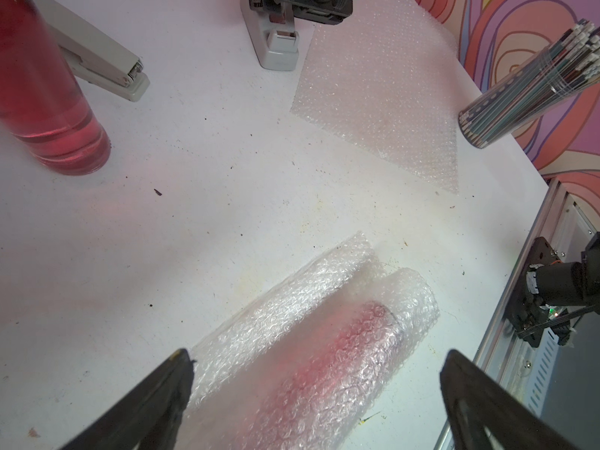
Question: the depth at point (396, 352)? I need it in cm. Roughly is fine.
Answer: 23 centimeters.

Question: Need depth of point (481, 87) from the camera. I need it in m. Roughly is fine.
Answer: I'd estimate 0.56 meters.

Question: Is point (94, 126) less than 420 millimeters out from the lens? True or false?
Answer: true

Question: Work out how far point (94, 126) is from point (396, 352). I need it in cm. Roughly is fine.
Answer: The distance is about 32 centimeters.

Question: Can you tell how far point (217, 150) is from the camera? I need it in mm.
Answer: Estimated at 283 millimeters.

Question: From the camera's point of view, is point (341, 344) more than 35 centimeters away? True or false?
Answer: false

